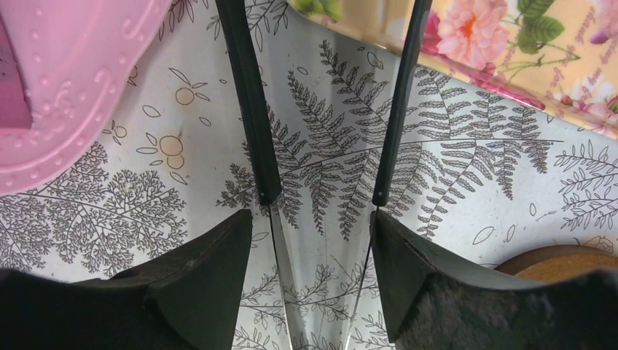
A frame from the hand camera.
Suppose a hand presses on the camera-view left side of the pink cake slice near (16, 117) and shoves it sideways; will the pink cake slice near (16, 117) go away from the gripper or toward the gripper?
toward the gripper

If the right side of the image is trimmed away right up to the gripper, is the pink cake slice near (16, 117) removed?
no

To shove the floral tray near (528, 47) toward the middle of the image, which side of it do you press on, left or right?
right

